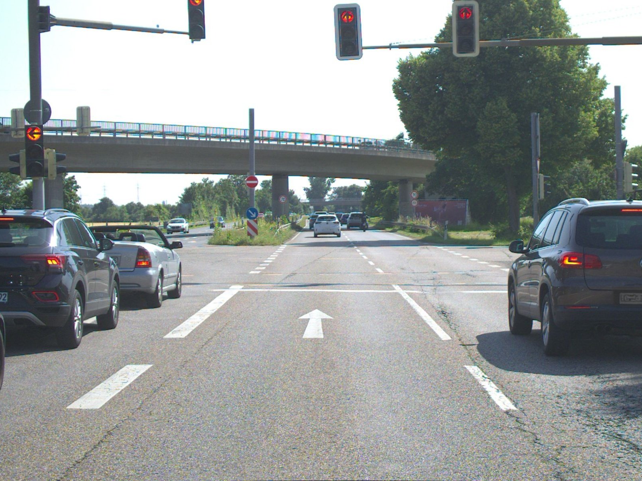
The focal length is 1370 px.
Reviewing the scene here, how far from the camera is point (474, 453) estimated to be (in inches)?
343

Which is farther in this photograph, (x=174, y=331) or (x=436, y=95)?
(x=436, y=95)

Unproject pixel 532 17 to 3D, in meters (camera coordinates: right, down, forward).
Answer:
(11.53, -12.14, 74.90)

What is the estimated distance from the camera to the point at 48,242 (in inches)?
591

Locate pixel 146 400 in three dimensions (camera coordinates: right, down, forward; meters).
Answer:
(-1.40, 1.27, 11.02)

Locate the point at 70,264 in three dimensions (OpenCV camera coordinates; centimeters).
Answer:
(-272, 26, 1500)

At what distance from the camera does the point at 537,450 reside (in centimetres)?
878

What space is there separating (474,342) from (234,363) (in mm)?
3525

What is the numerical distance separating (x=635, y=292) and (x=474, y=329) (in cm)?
458

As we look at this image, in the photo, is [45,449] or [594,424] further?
[594,424]

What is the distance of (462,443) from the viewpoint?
9061 millimetres

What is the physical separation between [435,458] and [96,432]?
2.46 metres

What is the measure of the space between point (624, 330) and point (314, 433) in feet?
17.7

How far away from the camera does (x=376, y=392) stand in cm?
1158

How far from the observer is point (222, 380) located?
489 inches

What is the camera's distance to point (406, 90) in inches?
2994

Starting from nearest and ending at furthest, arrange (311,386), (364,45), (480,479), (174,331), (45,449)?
(480,479), (45,449), (311,386), (174,331), (364,45)

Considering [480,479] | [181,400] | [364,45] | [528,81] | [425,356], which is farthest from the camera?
[528,81]

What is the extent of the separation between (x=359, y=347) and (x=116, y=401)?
16.0 feet

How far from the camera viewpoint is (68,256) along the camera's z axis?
14836 millimetres

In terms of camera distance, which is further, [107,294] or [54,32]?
[54,32]

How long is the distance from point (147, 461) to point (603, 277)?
260 inches

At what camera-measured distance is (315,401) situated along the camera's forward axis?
1113cm
